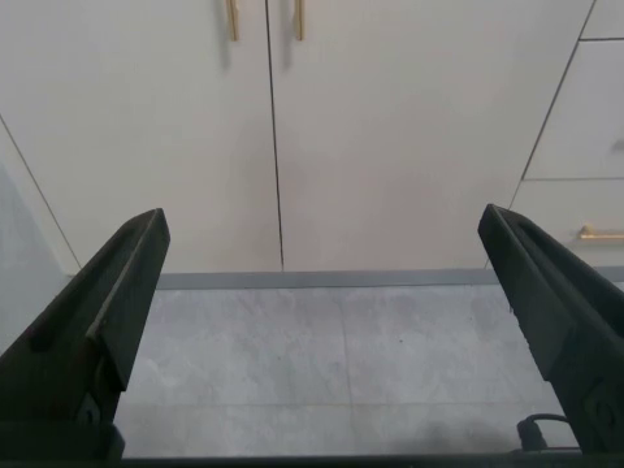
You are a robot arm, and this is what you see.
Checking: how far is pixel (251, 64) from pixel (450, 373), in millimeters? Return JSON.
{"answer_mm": 659}
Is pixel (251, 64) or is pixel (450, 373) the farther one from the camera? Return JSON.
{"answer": "pixel (450, 373)"}
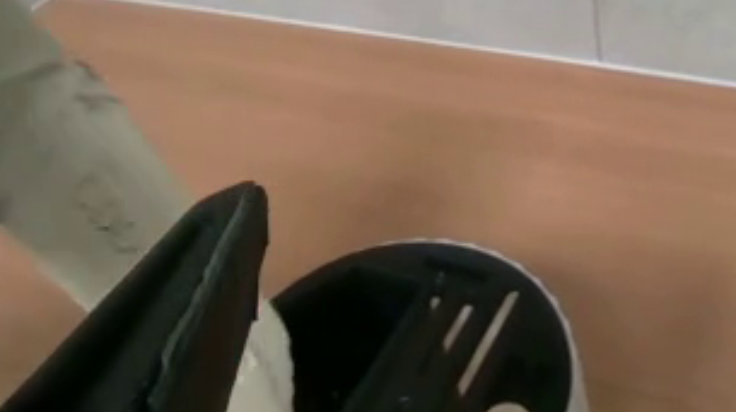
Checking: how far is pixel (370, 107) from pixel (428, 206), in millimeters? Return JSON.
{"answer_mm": 180}
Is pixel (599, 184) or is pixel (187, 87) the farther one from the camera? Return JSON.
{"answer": "pixel (187, 87)"}
